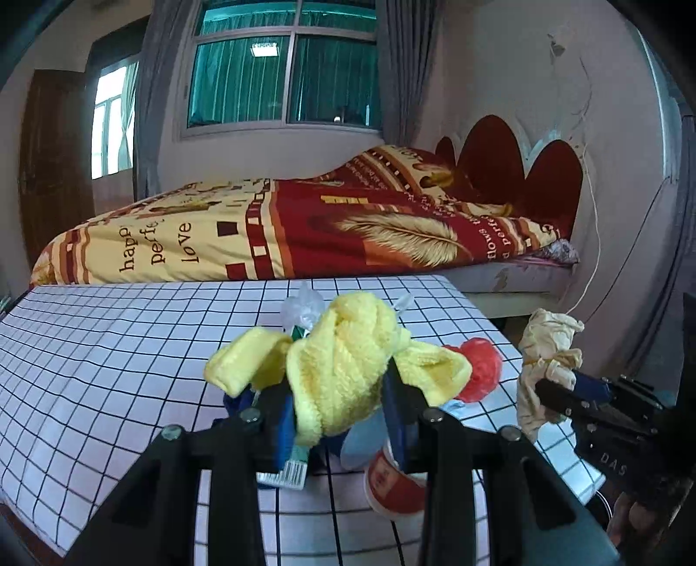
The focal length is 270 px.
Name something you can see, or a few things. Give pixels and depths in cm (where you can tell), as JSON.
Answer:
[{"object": "checked table", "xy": [109, 348]}, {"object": "crumpled yellow cloth", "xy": [344, 370], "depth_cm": 10.7}]

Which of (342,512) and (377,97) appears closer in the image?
(342,512)

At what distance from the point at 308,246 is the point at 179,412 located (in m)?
0.403

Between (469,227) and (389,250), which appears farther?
(469,227)

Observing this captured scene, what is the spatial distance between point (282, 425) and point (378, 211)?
65.7 cm

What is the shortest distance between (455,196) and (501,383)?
1222 mm

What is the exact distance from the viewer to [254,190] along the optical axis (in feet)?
3.240

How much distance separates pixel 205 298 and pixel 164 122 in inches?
78.62

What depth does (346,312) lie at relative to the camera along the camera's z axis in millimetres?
119

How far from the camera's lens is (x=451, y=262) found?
60.6cm

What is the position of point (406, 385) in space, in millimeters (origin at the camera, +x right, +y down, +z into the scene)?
(25, 34, 95)

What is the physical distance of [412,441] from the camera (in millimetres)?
67

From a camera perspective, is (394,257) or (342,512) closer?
(342,512)

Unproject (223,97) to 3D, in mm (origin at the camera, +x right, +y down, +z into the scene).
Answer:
(-903, -1523, 1466)

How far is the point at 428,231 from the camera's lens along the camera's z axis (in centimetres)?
61.3

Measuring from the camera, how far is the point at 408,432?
0.228 feet

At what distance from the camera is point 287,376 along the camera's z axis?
104mm

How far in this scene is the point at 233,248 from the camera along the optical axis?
514mm
